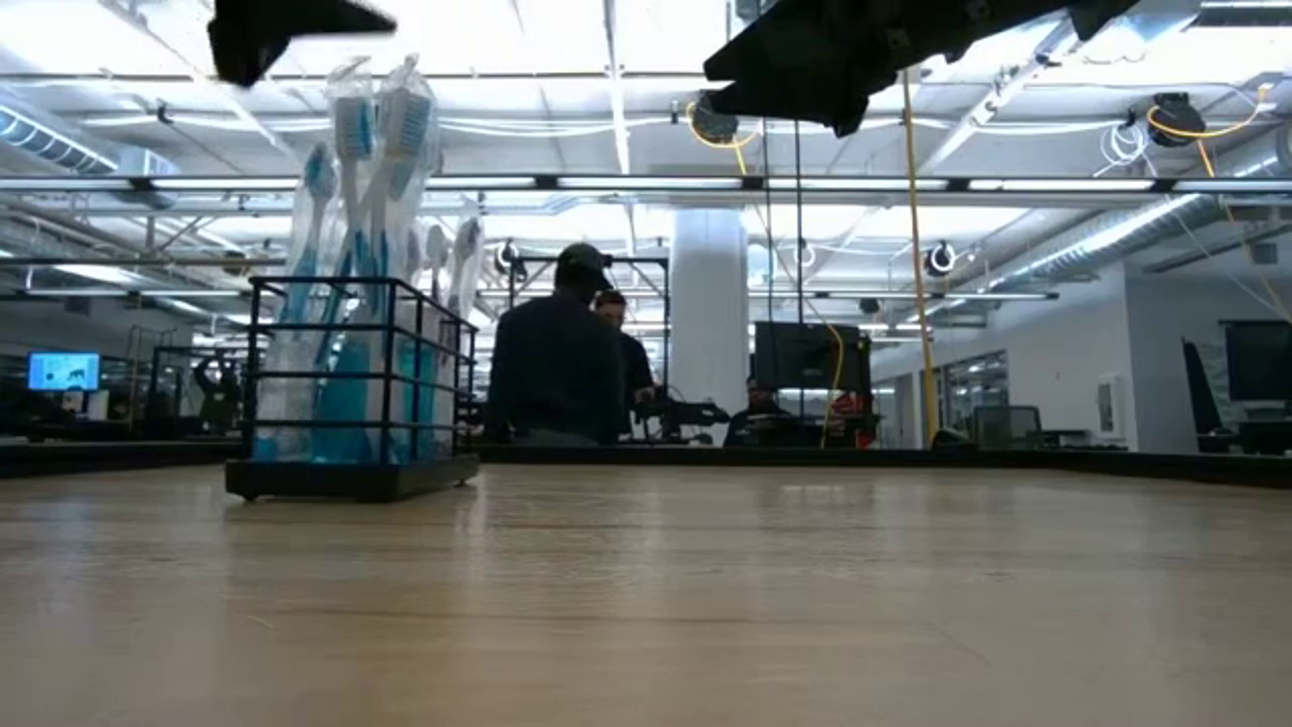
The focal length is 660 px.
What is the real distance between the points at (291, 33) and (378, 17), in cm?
4.8
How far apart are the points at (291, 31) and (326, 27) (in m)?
0.019
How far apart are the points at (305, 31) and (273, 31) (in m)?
0.017
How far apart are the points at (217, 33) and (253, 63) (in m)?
0.038
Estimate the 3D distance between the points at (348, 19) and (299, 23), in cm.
2.6
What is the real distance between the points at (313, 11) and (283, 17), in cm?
1.6
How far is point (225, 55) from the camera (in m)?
0.376
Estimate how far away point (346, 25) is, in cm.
36.6
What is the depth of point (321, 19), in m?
0.361
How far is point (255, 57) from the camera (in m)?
0.402
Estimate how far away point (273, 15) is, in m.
0.355
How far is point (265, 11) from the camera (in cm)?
35.3
